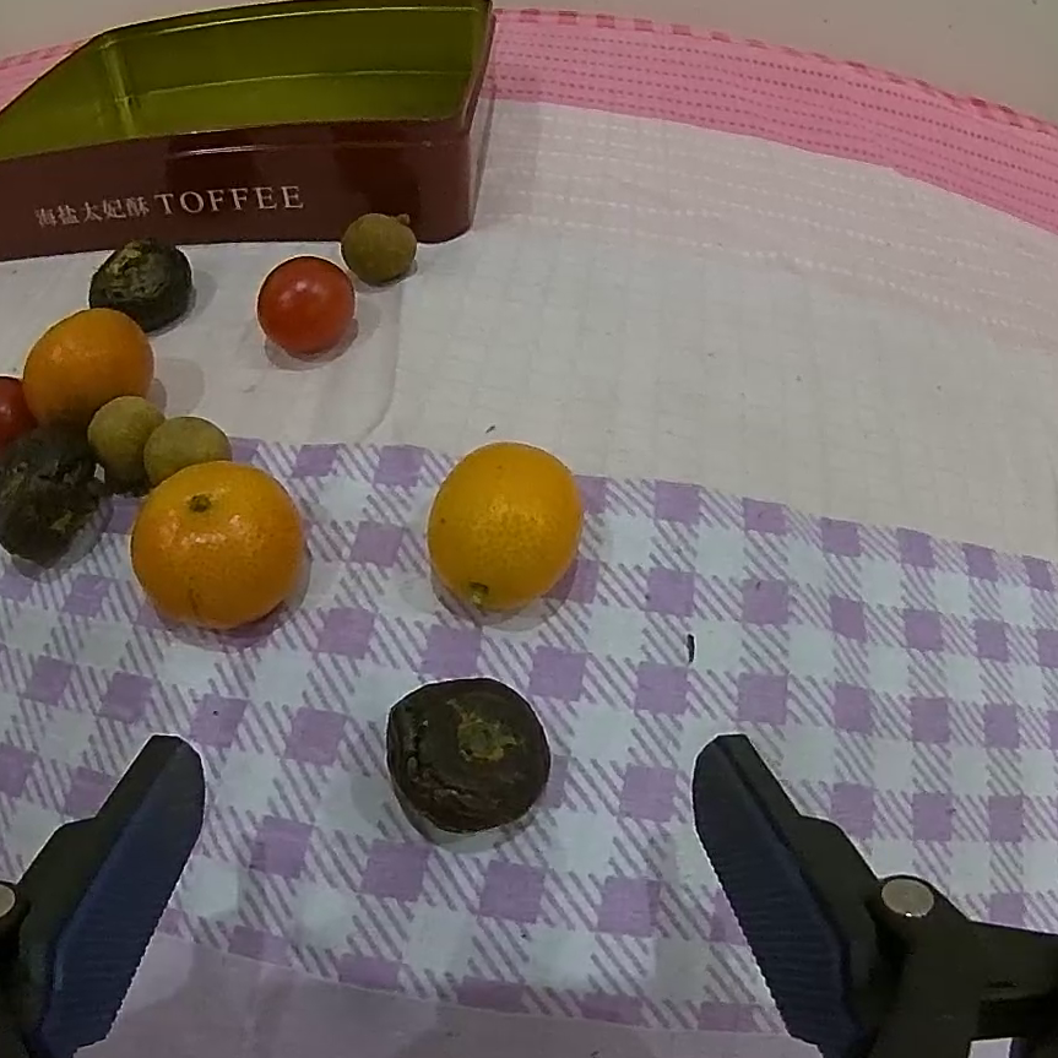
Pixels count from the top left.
### Say the depth of the checked cloth. Use centimeters. Round it.
Roughly 17 cm from the viewpoint.

### For a two-finger grasp, how wide is the dark wrinkled fruit? Use centimeters. Round it.
Just about 3 cm.

### What's the range from the camera to the dark wrinkled fruit? Use centimeters. Round it.
The dark wrinkled fruit sits about 15 cm away.

